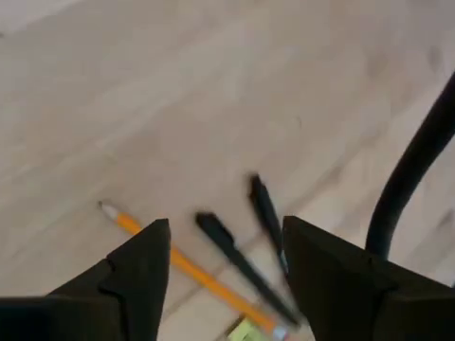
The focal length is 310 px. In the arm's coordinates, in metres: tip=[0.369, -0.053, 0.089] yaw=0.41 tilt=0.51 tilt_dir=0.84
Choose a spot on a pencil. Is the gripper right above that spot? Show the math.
Pencil: pixel (122, 219)
Spot straight below the gripper: (144, 185)
Offset right in the picture ≈ -0.015 m
Offset up in the picture ≈ -0.019 m
Picture right, in the arm's axes = (cos(yaw), sin(yaw)) = (cos(0.41), sin(0.41)) = (0.917, 0.399)
Picture up, in the arm's axes = (-sin(yaw), cos(yaw)) = (-0.399, 0.917)
Move = offset right · picture right + offset up · picture up = -0.015 · (0.917, 0.399) + (-0.019) · (-0.399, 0.917) = (-0.006, -0.023) m
New position = tip + move = (0.369, -0.053) + (-0.006, -0.023) = (0.363, -0.076) m
Length of the move = √((-0.006)² + (-0.023)²) = 0.024 m
Lined up (within 0.02 m)? 0.024 ≥ 0.02, so no
